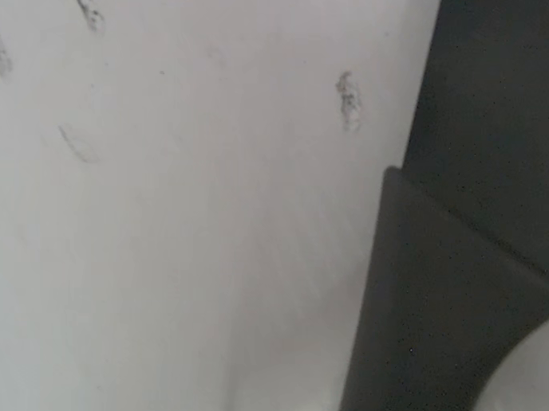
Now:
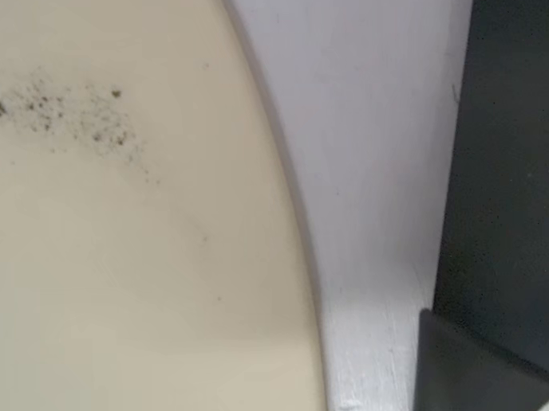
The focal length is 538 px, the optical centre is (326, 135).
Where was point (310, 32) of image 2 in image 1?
out of view
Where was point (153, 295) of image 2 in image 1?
out of view
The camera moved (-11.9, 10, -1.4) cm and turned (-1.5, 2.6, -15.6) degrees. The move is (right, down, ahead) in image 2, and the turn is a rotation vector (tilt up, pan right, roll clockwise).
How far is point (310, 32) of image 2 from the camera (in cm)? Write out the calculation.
Match in image 1: out of view, so can't triangulate
Depth by eye ≈ 13.0 cm
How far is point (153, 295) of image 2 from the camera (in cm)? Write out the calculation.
Match in image 1: out of view, so can't triangulate
Depth by eye ≈ 13.6 cm
